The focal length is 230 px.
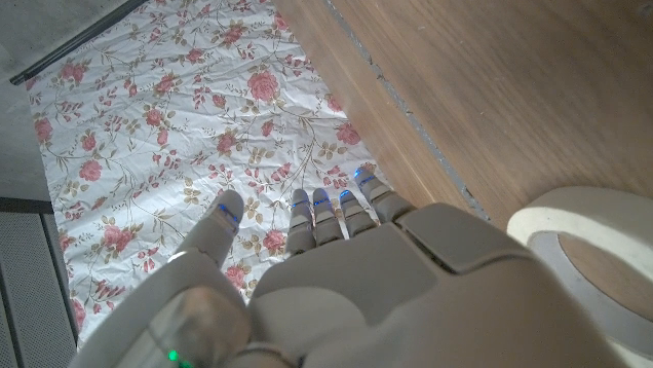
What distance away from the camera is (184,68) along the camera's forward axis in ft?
2.21

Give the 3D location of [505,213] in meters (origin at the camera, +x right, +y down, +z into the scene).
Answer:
(0.171, 0.026, 0.223)

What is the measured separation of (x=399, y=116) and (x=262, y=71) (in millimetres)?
467

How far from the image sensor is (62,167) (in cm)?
65.9

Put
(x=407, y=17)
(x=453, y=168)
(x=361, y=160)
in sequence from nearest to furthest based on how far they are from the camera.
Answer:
(x=407, y=17) → (x=453, y=168) → (x=361, y=160)

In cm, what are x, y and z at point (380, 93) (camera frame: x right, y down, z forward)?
(7.7, -11.9, 33.3)

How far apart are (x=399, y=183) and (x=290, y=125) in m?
0.30

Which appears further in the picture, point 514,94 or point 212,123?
point 212,123

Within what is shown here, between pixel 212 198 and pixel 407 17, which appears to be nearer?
pixel 407 17

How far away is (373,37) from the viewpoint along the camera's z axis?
0.897 ft

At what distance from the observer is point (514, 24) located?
13.4 centimetres

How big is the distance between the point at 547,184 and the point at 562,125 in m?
0.05

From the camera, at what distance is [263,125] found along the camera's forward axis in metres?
0.61

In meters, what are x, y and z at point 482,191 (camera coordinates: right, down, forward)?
(0.159, 0.007, 0.238)

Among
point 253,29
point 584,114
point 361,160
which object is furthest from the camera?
point 253,29

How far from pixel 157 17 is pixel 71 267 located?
72.1 centimetres

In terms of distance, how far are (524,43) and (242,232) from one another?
53.8cm

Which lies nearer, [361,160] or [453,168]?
[453,168]

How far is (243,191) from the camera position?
56.0cm

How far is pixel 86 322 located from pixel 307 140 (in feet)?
2.14

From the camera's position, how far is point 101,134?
65.7 centimetres

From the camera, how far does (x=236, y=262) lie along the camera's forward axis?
0.51 m

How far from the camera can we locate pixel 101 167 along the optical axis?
0.64 m
